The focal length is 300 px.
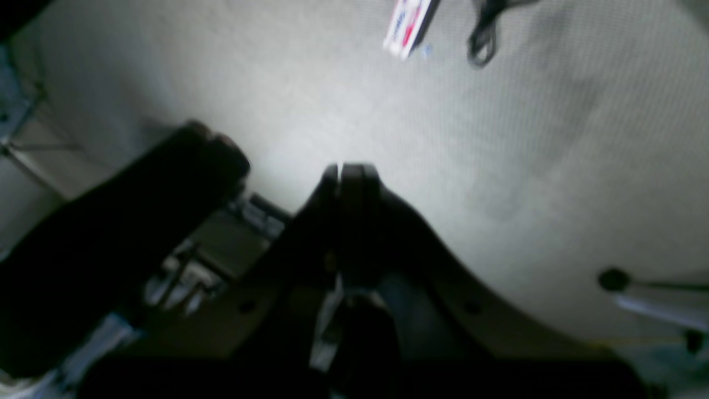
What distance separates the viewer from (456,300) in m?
0.060

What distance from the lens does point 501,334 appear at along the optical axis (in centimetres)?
5.1
